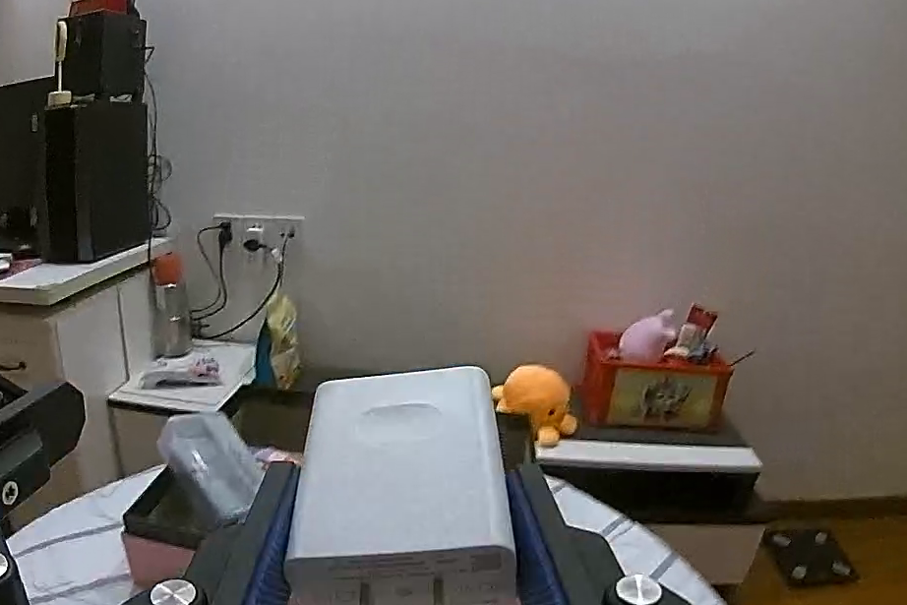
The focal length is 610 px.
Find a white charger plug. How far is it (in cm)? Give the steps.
Pixel: (401, 491)
Edges: (290, 531), (510, 510)
Span in the image = √((510 − 290)² + (531 − 510)²) = 221 px
Physical span ≈ 3.7 cm
Depth = focal length × physical span / span in the image = 610 × 3.7 / 221 = 10.2 cm
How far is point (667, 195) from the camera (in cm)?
134.9
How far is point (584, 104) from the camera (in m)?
1.316
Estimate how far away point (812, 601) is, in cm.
117.6
